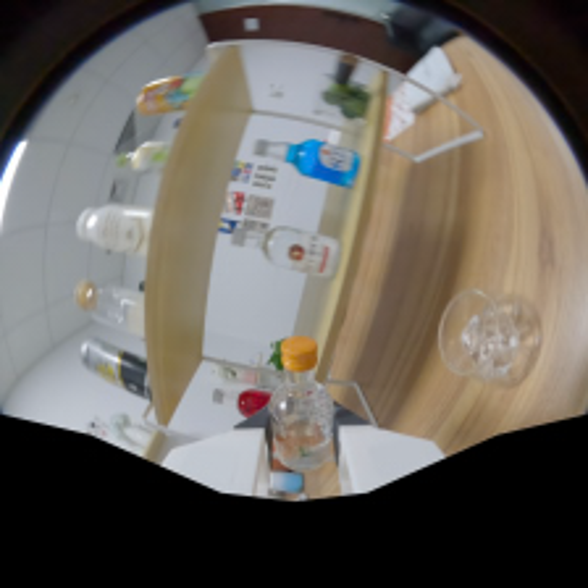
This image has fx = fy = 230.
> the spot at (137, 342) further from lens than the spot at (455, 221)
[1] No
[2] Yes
2
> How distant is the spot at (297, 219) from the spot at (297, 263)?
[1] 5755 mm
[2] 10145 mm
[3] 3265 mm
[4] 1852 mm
4
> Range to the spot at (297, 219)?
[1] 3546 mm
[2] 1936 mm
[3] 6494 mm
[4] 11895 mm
2
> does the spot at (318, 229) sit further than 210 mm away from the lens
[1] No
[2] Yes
2
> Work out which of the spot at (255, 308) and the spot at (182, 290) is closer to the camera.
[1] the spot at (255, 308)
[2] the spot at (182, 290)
2
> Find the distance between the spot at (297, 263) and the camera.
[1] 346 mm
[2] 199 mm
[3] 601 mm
2
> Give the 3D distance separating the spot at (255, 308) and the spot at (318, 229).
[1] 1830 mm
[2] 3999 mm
1
